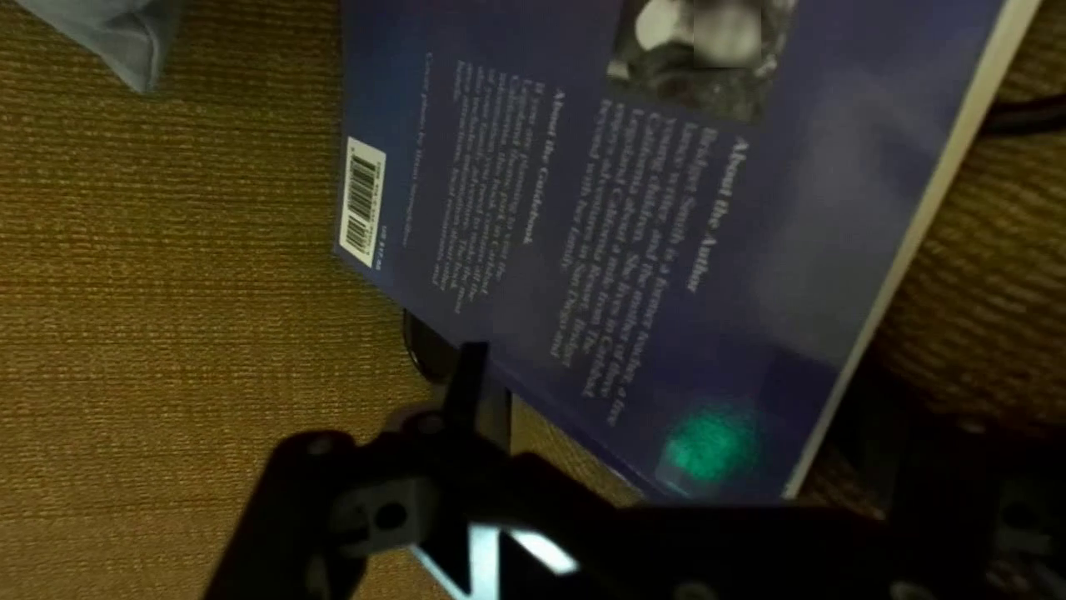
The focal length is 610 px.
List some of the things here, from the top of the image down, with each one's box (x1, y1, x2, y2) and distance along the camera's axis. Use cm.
- blue book: [335, 0, 1038, 502], 15.5 cm
- black plastic object: [981, 94, 1066, 136], 11.2 cm
- black plastic object: [402, 309, 459, 384], 31.7 cm

